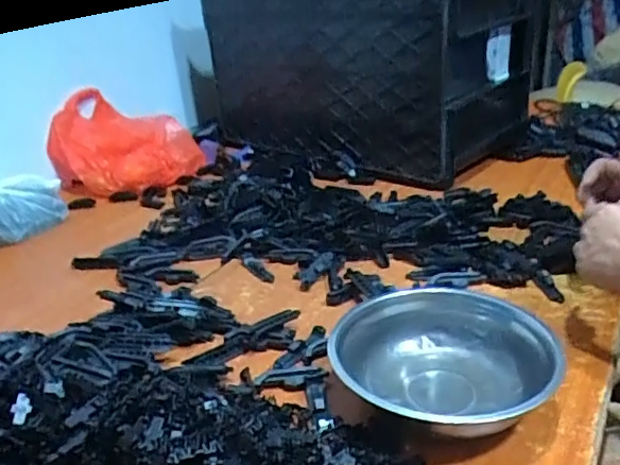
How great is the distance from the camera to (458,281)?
0.758 metres

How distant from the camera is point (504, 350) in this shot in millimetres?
583

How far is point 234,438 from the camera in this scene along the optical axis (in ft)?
1.464

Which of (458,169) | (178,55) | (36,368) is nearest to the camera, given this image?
(36,368)

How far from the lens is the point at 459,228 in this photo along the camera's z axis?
885 mm

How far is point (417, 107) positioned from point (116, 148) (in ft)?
2.044

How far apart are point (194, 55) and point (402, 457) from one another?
119.5cm

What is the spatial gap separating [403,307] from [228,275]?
289 millimetres

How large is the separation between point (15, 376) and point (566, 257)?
0.664 m

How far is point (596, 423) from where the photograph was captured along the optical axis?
534 mm

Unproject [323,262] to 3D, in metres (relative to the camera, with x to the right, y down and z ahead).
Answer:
(0.018, 0.041, 0.804)

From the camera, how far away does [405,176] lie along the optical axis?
1112 millimetres

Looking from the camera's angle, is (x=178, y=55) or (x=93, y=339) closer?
(x=93, y=339)

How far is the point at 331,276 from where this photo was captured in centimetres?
79.1

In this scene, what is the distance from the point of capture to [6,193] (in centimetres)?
100.3

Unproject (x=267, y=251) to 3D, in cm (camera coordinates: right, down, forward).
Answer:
(-6.2, 2.7, 86.3)

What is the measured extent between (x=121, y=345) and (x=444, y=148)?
684mm

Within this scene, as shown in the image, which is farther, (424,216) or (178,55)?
(178,55)

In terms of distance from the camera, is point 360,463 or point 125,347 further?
point 125,347

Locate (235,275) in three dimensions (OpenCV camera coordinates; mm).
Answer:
(-104, 60, 832)

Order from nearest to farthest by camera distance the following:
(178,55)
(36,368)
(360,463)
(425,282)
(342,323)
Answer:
(360,463)
(36,368)
(342,323)
(425,282)
(178,55)

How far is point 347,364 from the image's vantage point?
58.7cm
